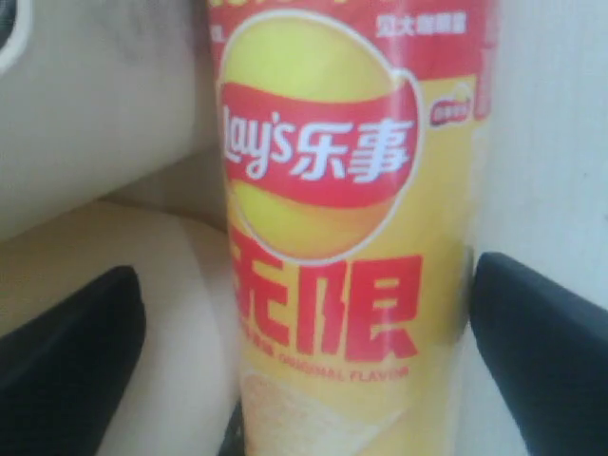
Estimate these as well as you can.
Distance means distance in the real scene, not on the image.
The spot at pixel column 40, row 334 and the spot at pixel column 385, row 184 are 69 mm apart.
The z-distance from the camera to the spot at pixel column 535, row 211 is 140 mm.
Behind the spot at pixel column 128, row 432, at a greater camera distance, sits the spot at pixel column 213, row 134, by 21 mm.
